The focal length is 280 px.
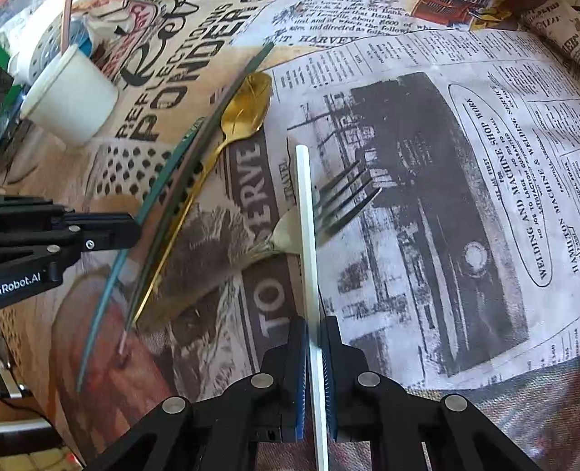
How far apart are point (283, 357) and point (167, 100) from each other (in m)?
0.22

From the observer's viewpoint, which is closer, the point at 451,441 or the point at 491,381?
the point at 451,441

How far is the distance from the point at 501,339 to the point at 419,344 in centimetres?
4.3

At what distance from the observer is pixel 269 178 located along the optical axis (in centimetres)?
15.2

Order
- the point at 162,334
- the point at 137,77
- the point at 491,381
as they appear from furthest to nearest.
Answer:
the point at 137,77 → the point at 162,334 → the point at 491,381

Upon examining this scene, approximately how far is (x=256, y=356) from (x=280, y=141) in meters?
0.12

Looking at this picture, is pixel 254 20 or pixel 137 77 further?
pixel 137 77

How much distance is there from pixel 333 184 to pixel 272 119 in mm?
62

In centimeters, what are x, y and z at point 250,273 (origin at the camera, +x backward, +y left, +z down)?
(-13.9, 2.0, 1.9)

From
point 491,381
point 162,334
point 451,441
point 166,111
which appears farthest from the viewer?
point 166,111

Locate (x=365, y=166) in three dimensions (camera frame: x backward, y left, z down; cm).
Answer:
(-13.8, -3.8, -3.6)

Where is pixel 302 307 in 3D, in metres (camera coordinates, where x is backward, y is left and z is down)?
(-0.128, -0.006, 0.034)

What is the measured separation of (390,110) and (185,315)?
164mm

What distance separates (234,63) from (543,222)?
0.793ft

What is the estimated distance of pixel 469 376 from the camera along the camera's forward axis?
0.10 m

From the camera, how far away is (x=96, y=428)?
0.460 ft

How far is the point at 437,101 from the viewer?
0.14 meters

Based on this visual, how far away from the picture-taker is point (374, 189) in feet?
0.44

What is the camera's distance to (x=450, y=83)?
0.14 metres

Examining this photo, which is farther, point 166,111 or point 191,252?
point 166,111

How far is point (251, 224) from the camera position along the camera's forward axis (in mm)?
147

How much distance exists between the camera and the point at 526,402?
81 mm

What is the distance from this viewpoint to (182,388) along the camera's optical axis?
0.13 m
